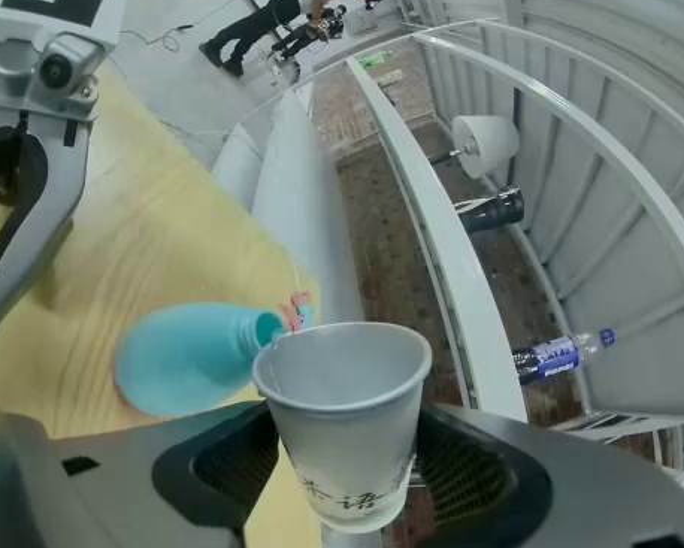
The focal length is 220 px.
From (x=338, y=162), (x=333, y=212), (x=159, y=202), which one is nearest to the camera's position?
(x=159, y=202)

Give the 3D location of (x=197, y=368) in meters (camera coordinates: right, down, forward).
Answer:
(-0.074, 0.047, 0.099)

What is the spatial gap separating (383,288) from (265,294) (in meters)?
0.762

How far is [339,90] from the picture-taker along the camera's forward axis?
239.4 cm

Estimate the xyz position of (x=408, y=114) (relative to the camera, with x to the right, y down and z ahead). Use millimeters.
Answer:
(495, -1229, 1506)

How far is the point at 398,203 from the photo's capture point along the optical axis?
1206 mm

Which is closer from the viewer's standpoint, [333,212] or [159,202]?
[159,202]

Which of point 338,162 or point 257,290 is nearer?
point 257,290

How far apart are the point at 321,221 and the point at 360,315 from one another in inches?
16.83

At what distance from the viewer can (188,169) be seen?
9.80 inches

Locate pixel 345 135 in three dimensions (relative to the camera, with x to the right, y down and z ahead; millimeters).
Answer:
(24, -1137, 1707)

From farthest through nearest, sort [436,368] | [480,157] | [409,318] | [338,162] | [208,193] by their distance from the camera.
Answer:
[338,162]
[409,318]
[436,368]
[480,157]
[208,193]

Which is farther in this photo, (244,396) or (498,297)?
(498,297)

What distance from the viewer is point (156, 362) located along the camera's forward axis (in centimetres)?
10.1

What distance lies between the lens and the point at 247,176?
3.687 ft

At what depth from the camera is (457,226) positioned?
30.8 centimetres

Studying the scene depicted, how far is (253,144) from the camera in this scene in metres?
1.254

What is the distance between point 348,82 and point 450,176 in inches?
91.89

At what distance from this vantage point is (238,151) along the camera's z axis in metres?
1.110

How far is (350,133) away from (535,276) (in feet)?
5.403

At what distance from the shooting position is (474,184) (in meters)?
1.051

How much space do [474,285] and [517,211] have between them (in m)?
0.287

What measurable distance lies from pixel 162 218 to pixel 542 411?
41.79 inches
